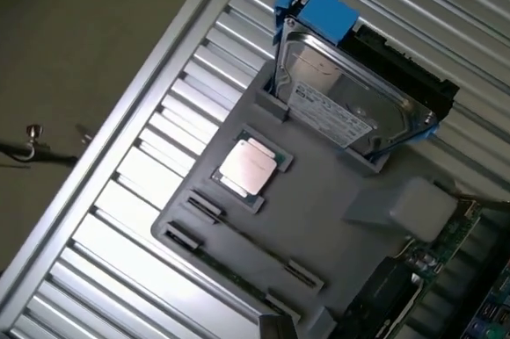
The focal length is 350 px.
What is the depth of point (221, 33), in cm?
34.5
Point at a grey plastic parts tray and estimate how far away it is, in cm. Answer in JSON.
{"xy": [279, 244], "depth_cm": 32.8}
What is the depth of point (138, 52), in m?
1.251
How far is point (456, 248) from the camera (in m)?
0.246
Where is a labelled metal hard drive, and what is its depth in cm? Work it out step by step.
Pixel: (330, 88)
Edges: (280, 40), (426, 133)
Span in pixels = sqrt((426 - 280)^2 + (133 - 40)^2) = 173 px
Real span: about 10.3 cm
Depth = focal length * real span / span in pixels = 350 * 10.3 / 173 = 20.8 cm
